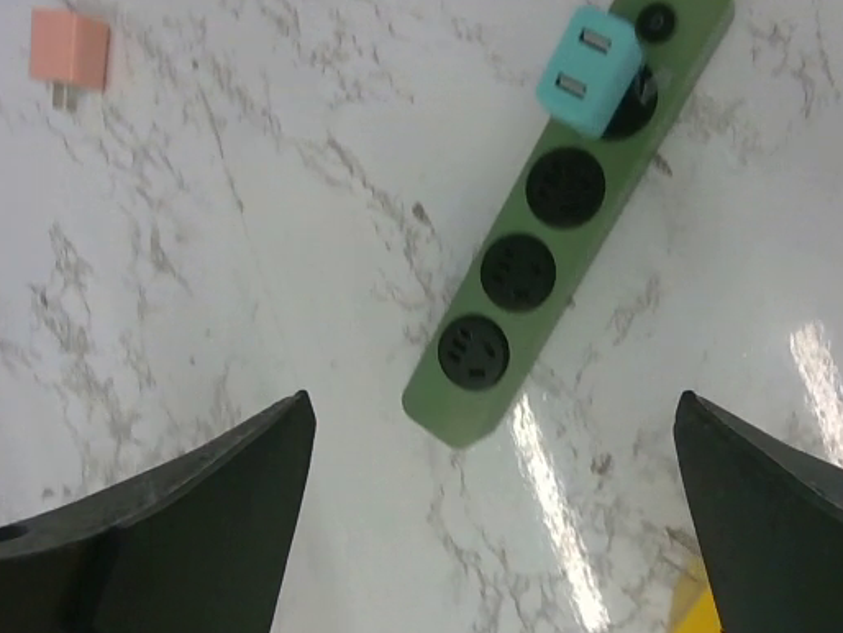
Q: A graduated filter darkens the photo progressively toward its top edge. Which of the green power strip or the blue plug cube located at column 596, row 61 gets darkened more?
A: the blue plug cube
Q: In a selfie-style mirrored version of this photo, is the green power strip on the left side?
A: yes
